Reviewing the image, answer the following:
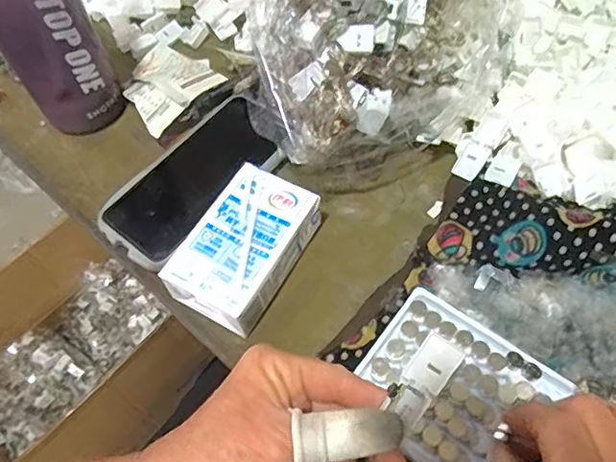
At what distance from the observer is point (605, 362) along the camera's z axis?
34.7cm

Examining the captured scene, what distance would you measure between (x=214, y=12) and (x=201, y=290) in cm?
30.9

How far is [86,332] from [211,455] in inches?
31.21

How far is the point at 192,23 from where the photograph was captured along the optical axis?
1.729 ft

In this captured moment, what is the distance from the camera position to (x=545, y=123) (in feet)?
1.282

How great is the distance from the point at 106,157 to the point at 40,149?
0.058 m

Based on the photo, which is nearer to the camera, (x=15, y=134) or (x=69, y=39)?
(x=69, y=39)

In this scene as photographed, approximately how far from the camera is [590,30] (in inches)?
18.75

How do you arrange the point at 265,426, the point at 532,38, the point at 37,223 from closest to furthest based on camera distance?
the point at 265,426 → the point at 532,38 → the point at 37,223

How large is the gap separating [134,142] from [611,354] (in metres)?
0.400

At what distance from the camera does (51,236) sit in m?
0.894

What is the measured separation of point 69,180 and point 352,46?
0.258 meters

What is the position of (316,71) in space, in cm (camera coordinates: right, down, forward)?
(0.6, -11.8, 39.5)

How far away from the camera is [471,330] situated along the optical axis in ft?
1.131

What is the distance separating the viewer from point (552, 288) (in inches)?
14.47

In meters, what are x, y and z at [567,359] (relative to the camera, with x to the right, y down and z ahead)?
(0.169, 0.084, 0.348)

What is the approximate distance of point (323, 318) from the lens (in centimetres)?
37.9

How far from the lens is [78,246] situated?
36.76 inches

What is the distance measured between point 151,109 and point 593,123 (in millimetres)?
349

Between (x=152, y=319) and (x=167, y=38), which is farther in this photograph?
(x=152, y=319)

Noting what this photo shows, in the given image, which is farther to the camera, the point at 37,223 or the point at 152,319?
the point at 37,223

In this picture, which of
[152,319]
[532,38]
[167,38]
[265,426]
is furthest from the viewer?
[152,319]

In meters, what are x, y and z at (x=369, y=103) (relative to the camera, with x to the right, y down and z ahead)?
(0.045, -0.092, 0.388)
